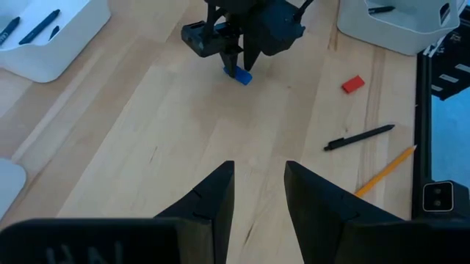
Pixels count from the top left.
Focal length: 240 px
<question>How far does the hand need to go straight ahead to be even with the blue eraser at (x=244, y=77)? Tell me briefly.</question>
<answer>Looks like 31.9 centimetres.</answer>
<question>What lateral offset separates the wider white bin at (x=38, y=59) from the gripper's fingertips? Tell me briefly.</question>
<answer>For the wider white bin at (x=38, y=59): 28.3 centimetres to the left.</answer>
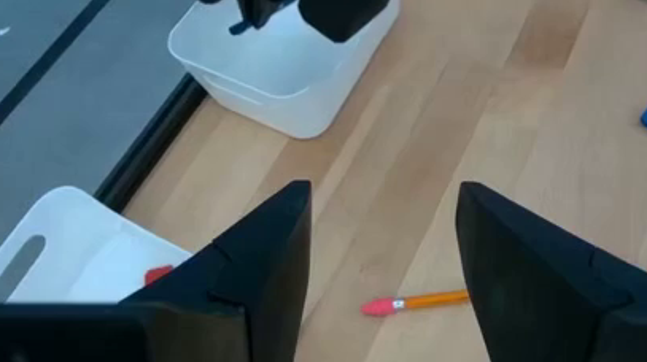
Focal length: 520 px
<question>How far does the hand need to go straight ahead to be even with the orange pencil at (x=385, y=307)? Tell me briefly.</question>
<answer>Looks like 20.2 centimetres.</answer>
